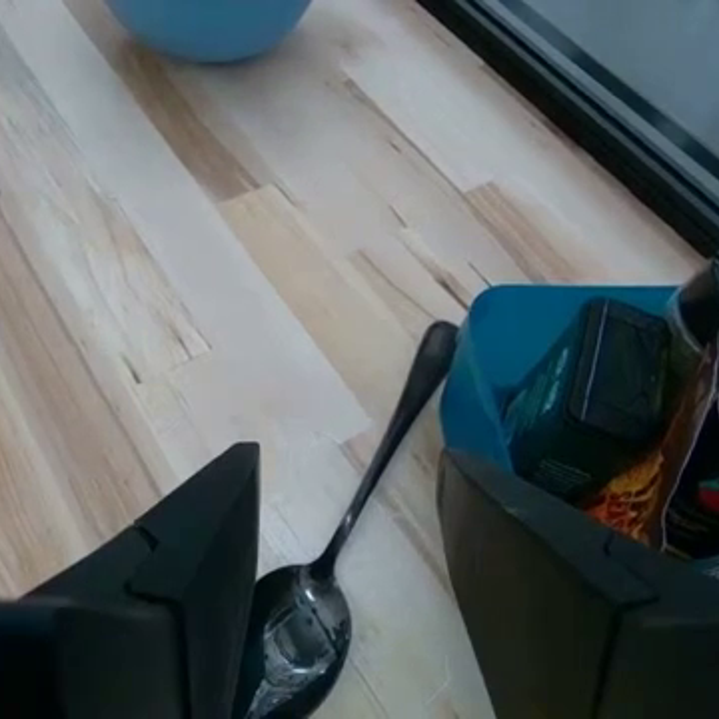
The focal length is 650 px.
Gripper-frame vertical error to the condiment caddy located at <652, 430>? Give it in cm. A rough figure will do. 4 centimetres down
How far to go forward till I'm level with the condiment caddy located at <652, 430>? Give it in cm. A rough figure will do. 10 centimetres
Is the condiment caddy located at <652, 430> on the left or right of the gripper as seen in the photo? Right
